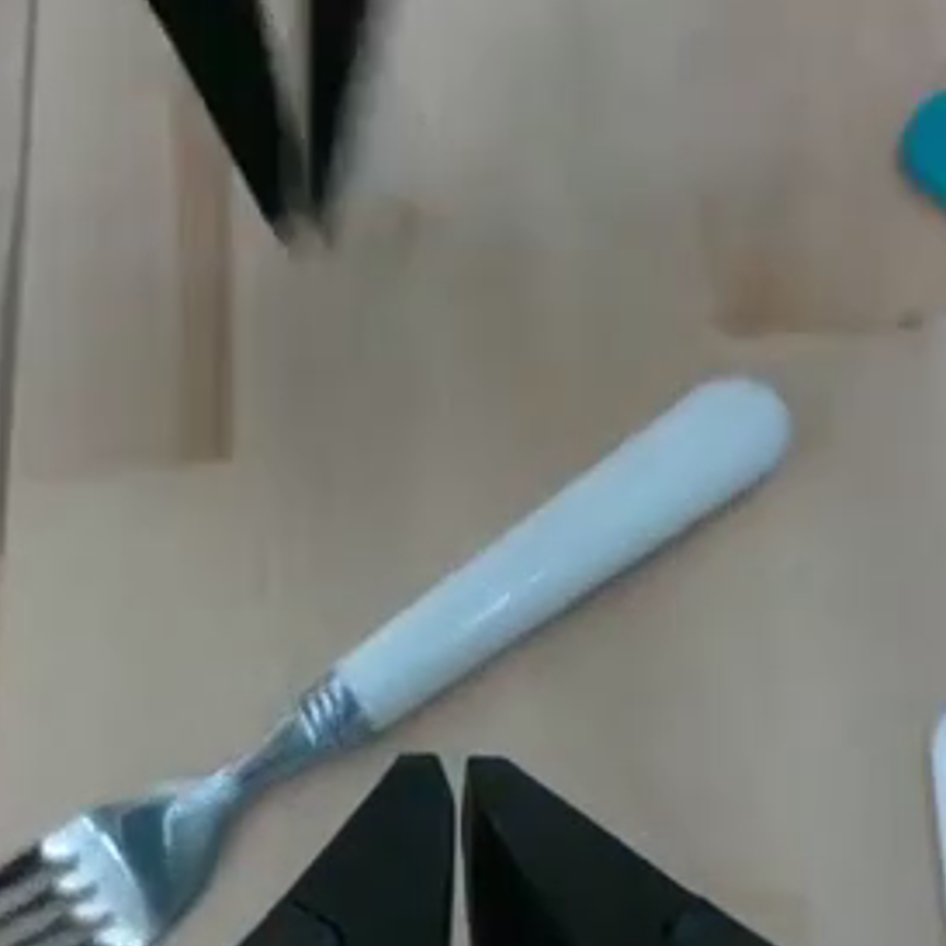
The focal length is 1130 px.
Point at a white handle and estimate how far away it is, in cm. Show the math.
Location: (708, 445)
Opposite edges: (350, 686), (779, 399)
Span in the image = √((779 − 350)² + (686 − 399)²) = 516 px
Physical span ≈ 8.5 cm
Distance = focal length × physical span ÷ span in the image = 1130 × 8.5 ÷ 516 = 18.6 cm
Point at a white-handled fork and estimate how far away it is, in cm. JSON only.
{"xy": [71, 909], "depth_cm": 18.5}
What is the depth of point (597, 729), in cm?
17.9
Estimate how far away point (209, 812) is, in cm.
18.5
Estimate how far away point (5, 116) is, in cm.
23.7
